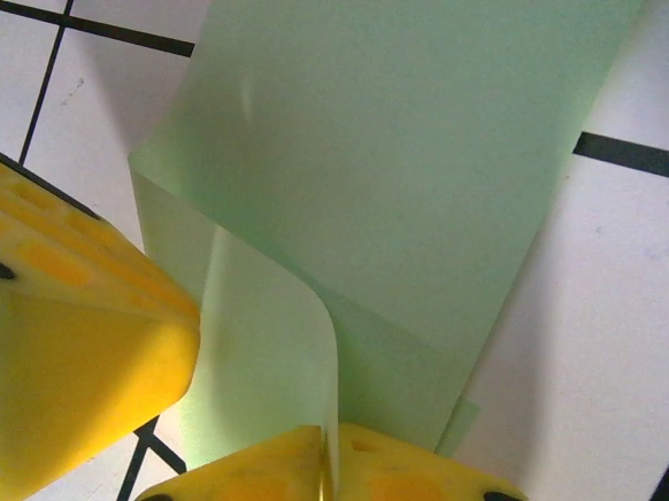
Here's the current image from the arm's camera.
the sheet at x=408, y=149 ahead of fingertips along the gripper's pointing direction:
0.025 meters
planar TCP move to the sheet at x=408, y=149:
0.017 meters right / 0.055 meters up
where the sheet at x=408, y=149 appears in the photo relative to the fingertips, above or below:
above
